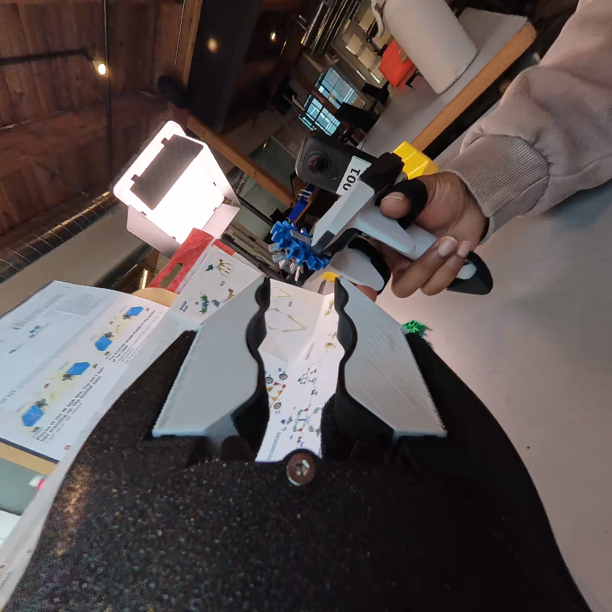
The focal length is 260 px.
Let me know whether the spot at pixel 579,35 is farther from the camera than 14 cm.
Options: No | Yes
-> Yes
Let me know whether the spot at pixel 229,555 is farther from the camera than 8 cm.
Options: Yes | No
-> No
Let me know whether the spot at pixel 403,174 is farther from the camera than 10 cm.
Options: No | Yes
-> Yes
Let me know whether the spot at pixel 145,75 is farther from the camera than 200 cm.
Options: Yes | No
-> Yes
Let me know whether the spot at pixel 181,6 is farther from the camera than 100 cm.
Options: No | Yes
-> Yes
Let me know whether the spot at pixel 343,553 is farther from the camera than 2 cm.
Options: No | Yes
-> Yes
